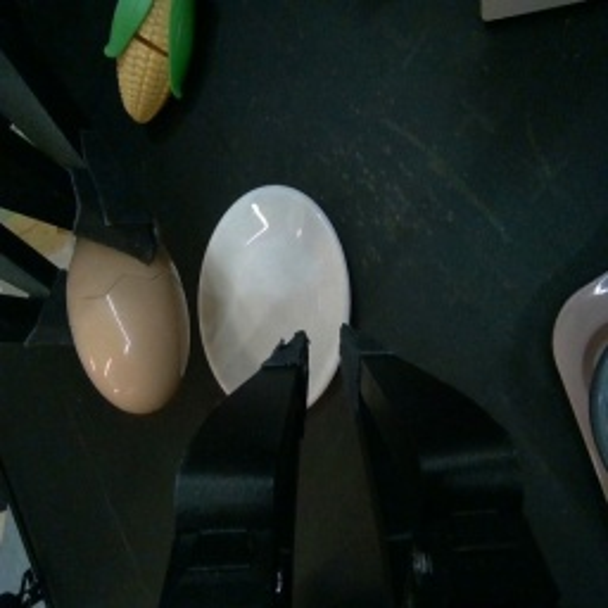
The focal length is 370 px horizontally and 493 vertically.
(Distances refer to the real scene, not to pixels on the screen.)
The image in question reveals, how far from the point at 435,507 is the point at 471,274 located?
130mm

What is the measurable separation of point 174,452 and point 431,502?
241 mm

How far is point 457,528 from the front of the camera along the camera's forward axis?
0.229ft

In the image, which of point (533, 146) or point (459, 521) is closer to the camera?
point (459, 521)

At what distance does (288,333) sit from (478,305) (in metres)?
0.103

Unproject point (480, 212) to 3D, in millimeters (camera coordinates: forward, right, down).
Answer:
(179, 85, -33)

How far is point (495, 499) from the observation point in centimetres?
7.1

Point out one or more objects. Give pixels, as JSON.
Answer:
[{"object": "plate", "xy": [279, 288]}, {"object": "egg", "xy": [127, 321]}]

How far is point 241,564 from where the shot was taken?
0.068 m

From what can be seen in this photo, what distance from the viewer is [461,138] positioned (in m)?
0.184

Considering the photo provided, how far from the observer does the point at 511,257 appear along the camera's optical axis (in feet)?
0.568

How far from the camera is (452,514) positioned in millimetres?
71

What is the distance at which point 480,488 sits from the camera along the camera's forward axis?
0.071 m

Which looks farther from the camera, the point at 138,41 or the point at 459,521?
the point at 138,41

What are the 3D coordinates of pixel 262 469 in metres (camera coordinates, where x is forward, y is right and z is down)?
(0.072, -0.008, 0.024)

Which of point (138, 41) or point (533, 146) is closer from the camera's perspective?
point (533, 146)

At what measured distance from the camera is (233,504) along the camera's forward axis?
0.232ft
